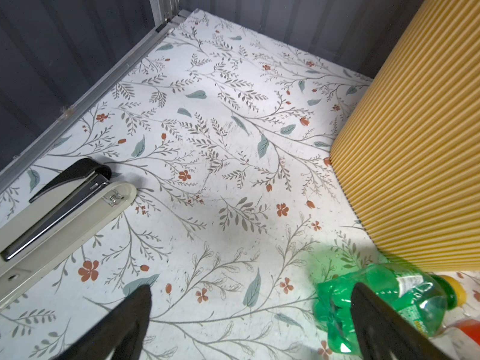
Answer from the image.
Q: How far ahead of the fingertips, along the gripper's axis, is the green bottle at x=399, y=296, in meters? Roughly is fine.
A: 0.06
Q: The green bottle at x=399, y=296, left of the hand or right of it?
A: right
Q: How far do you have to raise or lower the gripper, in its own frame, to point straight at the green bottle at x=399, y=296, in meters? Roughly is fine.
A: down 0.08
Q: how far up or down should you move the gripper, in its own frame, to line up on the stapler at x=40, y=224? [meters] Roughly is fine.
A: down 0.03
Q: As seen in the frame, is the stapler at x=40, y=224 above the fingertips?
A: yes
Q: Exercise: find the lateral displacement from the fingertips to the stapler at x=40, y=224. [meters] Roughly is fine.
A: left 0.19
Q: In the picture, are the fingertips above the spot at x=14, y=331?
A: yes
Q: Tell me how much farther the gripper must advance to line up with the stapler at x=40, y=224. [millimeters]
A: 87
